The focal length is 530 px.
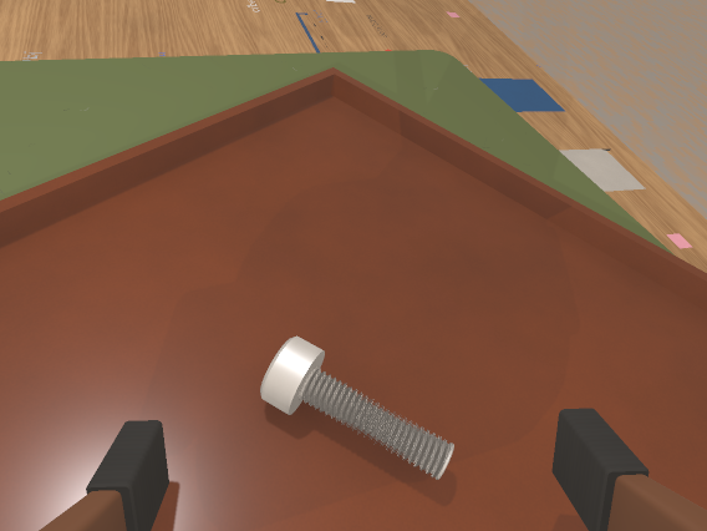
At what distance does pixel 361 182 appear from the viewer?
0.268 metres

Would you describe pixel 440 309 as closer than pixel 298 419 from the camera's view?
No

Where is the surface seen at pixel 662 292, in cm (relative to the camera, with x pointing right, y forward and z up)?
(14.5, 25.4, -1.2)

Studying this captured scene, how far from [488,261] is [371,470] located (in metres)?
0.117

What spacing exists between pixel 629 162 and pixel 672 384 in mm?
178

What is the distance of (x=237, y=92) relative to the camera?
1.017 ft

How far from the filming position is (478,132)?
1.088ft

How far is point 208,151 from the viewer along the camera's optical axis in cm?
26.1

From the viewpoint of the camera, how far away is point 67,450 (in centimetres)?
15.2

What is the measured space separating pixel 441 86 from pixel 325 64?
0.081 metres

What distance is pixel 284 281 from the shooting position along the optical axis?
21.3 centimetres

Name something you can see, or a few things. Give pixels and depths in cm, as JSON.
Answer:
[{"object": "tray", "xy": [350, 272], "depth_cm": 22.3}, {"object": "bolt", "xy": [332, 398], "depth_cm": 16.4}]

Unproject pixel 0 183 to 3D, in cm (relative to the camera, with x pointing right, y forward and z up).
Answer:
(-15.3, 22.2, 3.5)

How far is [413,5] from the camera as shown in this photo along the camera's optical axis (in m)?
0.470

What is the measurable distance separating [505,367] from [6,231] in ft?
0.647

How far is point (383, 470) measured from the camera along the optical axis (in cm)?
16.8
